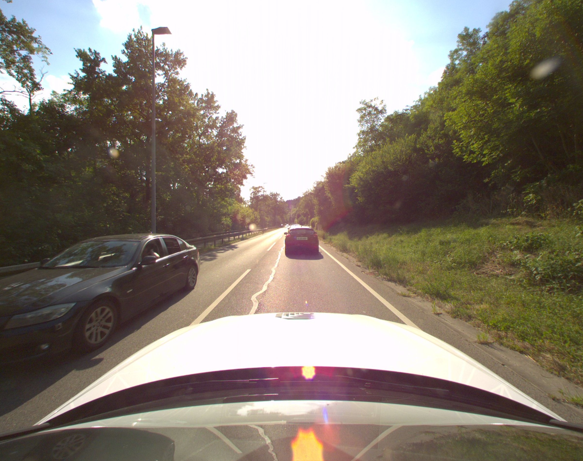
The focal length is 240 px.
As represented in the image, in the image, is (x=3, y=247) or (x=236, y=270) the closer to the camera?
(x=236, y=270)

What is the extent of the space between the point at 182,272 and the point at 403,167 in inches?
528

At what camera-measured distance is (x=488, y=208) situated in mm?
9912

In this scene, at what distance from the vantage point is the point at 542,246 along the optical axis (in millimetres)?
5212

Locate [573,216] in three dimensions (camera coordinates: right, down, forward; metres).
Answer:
(7.58, -0.39, 6.33)

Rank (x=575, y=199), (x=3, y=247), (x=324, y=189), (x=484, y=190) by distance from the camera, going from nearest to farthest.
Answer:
(x=575, y=199), (x=3, y=247), (x=484, y=190), (x=324, y=189)

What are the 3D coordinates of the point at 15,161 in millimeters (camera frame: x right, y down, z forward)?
(-9264, -2285, 7845)

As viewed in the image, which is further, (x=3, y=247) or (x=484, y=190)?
(x=484, y=190)

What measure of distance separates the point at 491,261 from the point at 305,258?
635cm

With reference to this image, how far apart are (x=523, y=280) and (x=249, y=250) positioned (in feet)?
39.0

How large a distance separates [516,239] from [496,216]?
393 centimetres

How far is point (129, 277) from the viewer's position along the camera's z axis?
4.55m

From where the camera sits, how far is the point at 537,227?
6.70 metres

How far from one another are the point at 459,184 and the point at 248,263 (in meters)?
11.5

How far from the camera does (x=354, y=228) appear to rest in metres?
22.2

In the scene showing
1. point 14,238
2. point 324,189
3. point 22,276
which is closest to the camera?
point 22,276

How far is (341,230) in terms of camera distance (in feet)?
82.9

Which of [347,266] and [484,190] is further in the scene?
[484,190]

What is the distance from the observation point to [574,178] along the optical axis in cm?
693

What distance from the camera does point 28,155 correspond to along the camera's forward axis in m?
8.67

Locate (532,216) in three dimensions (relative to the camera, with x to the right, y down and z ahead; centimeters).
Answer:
(772, -44, 756)

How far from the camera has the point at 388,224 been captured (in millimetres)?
17168

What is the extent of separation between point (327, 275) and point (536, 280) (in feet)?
14.4
